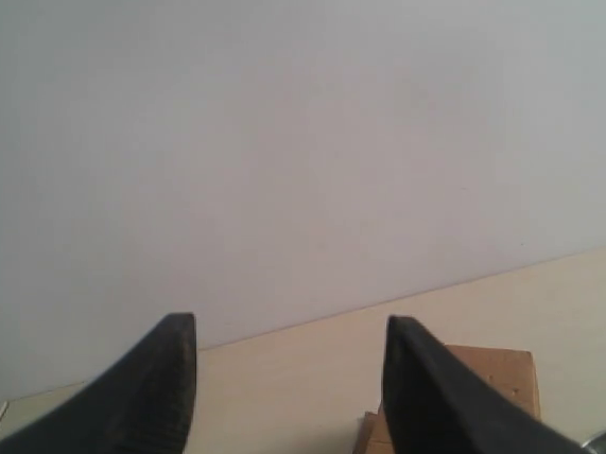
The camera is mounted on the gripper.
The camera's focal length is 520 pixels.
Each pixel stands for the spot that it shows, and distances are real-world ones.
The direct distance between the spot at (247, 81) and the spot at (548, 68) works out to 43.1 cm.
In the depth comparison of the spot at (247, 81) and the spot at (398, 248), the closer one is the spot at (247, 81).
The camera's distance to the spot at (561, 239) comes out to 89.6 cm.
